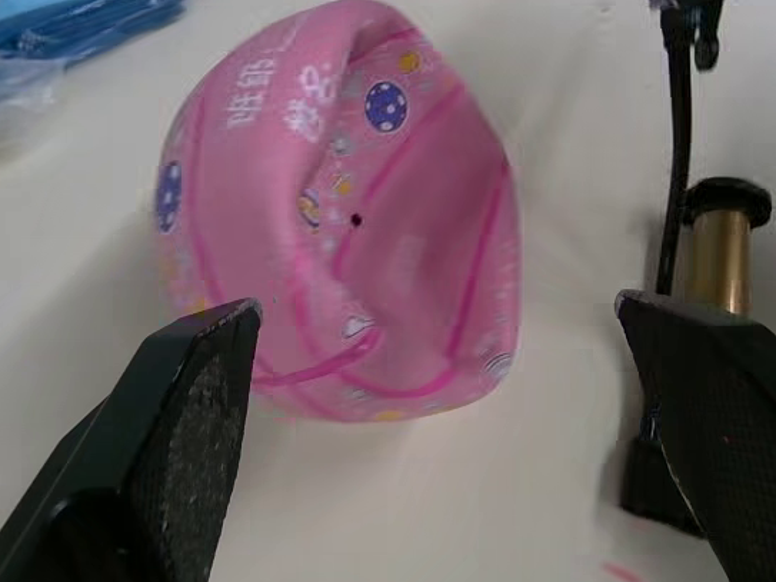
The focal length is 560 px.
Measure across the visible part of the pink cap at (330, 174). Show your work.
True size ≈ 14.1 cm
Endpoints: (307, 10), (365, 419)
Size in the image = √((365 − 307)² + (419 − 10)²) = 413 px
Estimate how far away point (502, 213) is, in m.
0.243
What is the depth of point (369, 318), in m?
0.156
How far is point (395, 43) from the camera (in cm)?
21.8
